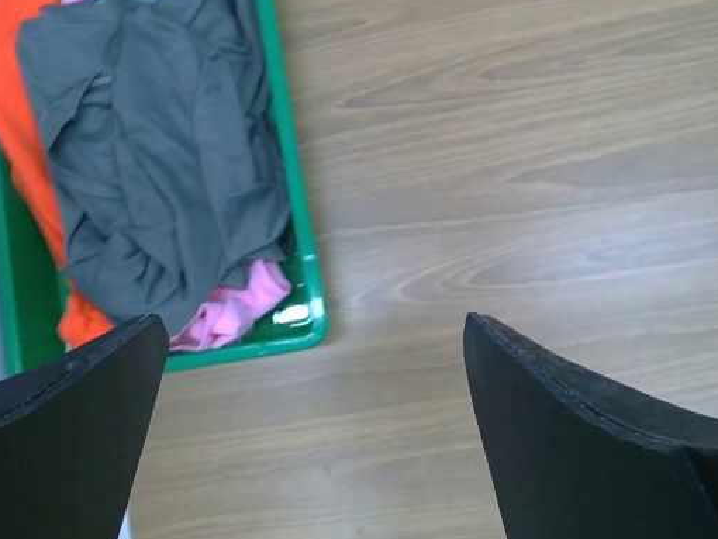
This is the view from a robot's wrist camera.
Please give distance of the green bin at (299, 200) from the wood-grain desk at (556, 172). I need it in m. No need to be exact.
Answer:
approx 0.22 m
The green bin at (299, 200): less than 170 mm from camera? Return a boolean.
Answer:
false
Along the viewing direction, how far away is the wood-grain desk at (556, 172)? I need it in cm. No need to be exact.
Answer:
I'd estimate 46 cm.
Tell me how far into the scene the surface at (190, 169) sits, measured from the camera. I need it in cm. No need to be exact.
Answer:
Maybe 41 cm.
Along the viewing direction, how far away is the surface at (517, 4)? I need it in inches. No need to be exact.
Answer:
The depth is 19 in.
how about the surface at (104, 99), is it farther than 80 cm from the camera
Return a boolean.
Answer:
false
